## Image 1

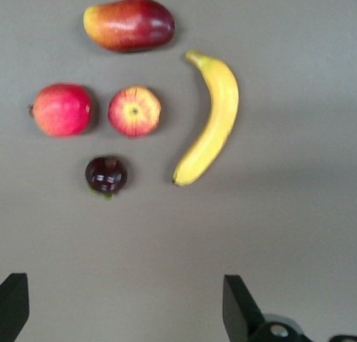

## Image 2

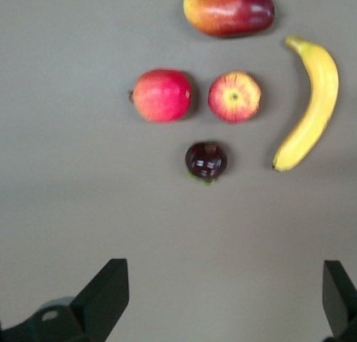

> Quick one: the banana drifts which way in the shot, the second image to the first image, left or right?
left
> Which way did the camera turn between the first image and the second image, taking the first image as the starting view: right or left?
left
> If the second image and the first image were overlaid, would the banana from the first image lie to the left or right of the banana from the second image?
left
